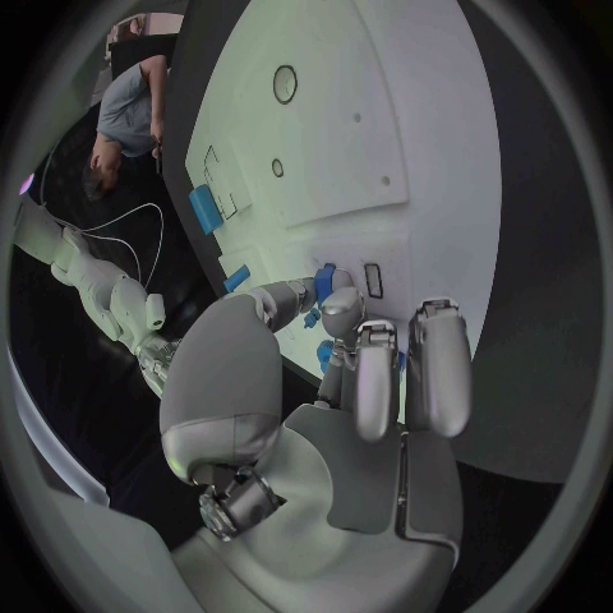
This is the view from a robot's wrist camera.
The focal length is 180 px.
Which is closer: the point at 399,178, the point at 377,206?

the point at 399,178

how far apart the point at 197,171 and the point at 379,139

0.282 m

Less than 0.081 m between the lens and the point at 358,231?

no

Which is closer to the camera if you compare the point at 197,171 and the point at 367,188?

the point at 367,188

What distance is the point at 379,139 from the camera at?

0.069 m

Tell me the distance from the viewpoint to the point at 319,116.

0.079 m

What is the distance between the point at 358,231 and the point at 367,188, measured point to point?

0.028 m

